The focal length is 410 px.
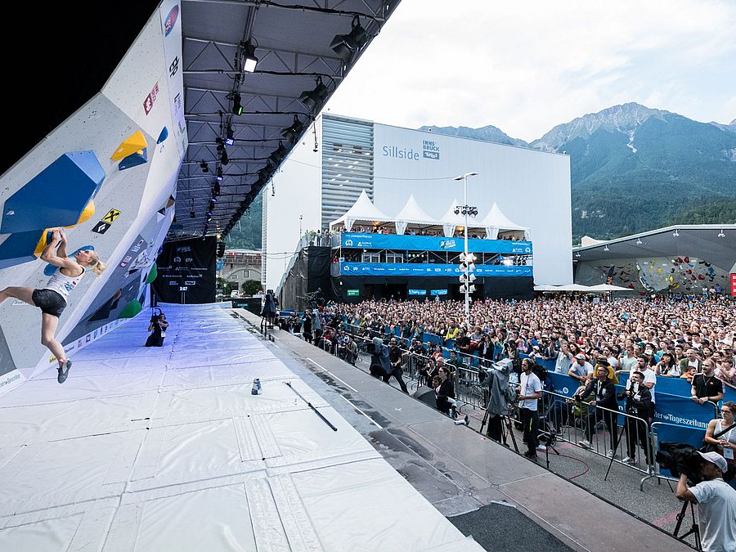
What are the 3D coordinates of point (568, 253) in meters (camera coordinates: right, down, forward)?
(23.81, -2.60, 47.49)

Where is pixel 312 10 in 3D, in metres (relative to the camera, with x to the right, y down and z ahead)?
(-0.82, -4.00, 6.24)

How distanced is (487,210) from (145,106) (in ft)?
150

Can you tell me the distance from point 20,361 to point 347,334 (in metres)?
9.72

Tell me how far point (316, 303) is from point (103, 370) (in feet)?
58.6

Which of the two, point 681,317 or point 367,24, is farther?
point 681,317

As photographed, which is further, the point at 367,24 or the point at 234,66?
the point at 234,66

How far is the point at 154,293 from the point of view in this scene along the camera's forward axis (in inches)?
1265

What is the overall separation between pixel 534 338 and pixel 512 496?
936cm

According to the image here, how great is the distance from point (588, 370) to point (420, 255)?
26.0m

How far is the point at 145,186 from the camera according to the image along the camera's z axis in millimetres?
7774

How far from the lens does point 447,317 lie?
19.1 meters

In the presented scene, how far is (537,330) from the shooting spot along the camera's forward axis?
45.1 ft

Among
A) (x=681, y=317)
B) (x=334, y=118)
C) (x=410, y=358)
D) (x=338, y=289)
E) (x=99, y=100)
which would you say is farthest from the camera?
(x=334, y=118)

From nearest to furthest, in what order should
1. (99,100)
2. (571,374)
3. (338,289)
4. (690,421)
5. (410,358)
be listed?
(99,100), (690,421), (571,374), (410,358), (338,289)

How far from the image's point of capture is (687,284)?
3753 cm

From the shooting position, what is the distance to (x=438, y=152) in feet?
150

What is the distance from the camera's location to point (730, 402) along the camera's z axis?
454 cm

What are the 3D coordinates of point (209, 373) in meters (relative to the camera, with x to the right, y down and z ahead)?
(-3.41, 2.11, 9.11)

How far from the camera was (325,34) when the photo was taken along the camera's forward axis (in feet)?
23.8

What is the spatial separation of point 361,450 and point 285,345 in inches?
337

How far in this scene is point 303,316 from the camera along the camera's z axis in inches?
810

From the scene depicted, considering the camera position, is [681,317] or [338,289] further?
[338,289]
